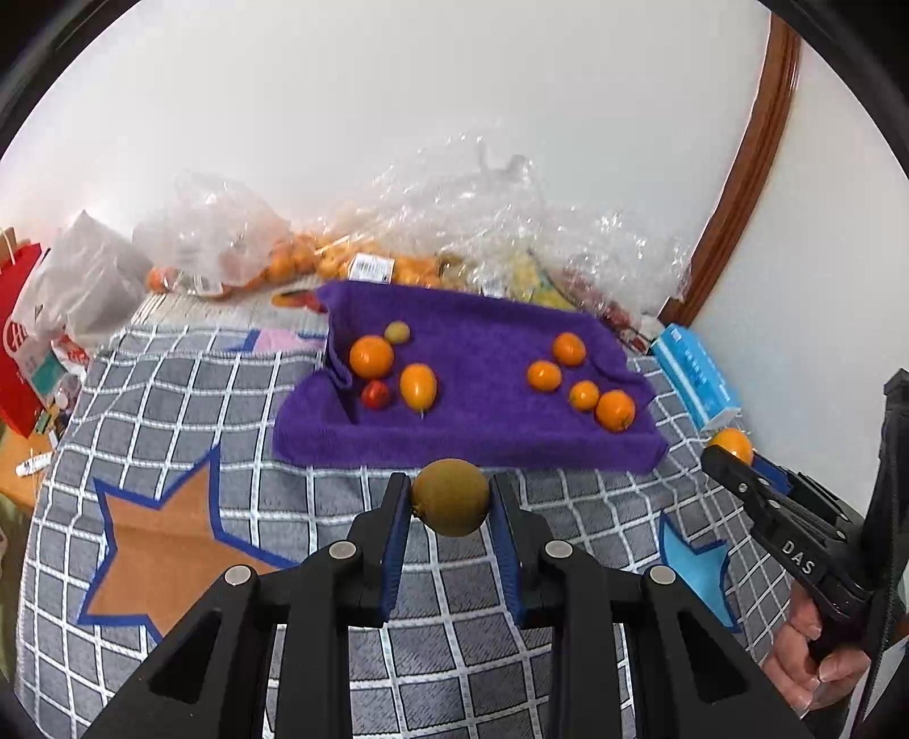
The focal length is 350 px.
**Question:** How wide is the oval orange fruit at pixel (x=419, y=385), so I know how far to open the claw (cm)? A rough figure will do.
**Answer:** ~3cm

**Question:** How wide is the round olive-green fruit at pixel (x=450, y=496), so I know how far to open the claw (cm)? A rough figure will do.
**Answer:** ~3cm

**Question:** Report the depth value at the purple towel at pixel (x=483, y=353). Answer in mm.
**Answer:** ~384mm

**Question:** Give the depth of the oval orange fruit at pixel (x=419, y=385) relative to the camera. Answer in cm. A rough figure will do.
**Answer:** ~29cm

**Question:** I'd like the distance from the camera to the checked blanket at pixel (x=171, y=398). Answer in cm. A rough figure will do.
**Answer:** ~24cm

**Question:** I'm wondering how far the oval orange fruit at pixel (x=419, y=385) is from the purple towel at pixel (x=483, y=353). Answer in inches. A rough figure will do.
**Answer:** ~5in

